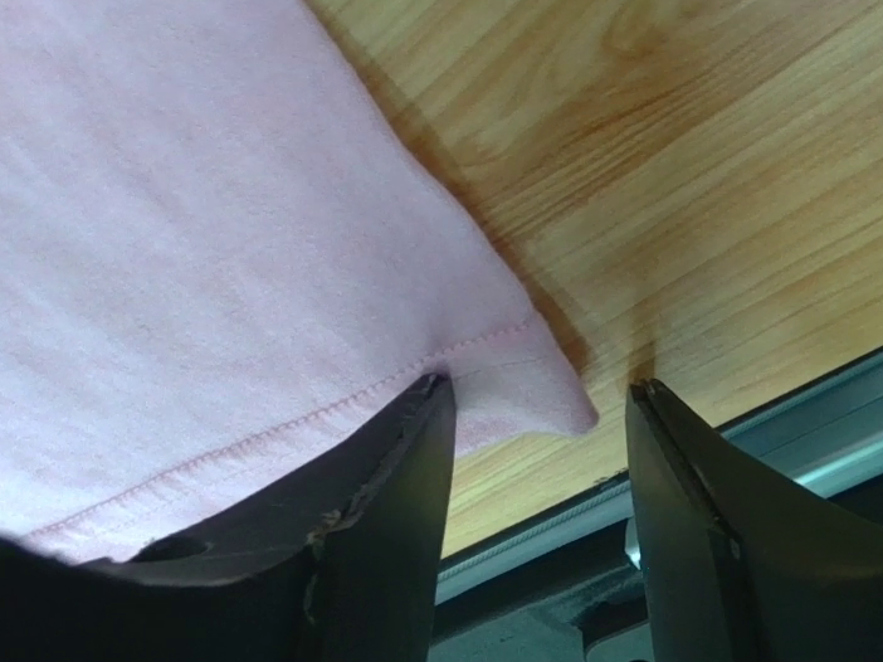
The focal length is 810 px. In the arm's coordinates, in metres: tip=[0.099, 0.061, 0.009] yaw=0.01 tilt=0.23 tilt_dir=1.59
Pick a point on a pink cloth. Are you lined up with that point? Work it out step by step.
Pink cloth: pixel (115, 259)
Spot straight below the gripper: (534, 396)
Offset right in the image: about -0.070 m
Offset up in the image: about 0.030 m
Image right, in the arm's axes = (cos(yaw), sin(yaw)) = (cos(0.01), sin(0.01)) = (1.000, 0.010)
Image up, in the arm's axes = (-sin(yaw), cos(yaw)) = (-0.010, 1.000)
Move = offset right * image right + offset up * image up = -0.070 * (1.000, 0.010) + 0.030 * (-0.010, 1.000) = (-0.070, 0.029) m
New position = tip + move = (0.099, 0.061) + (-0.070, 0.029) = (0.029, 0.090) m
Length of the move = sqrt((-0.070)^2 + 0.029^2) = 0.076 m
Lined up (within 0.02 m)? 0.076 >= 0.02, so no
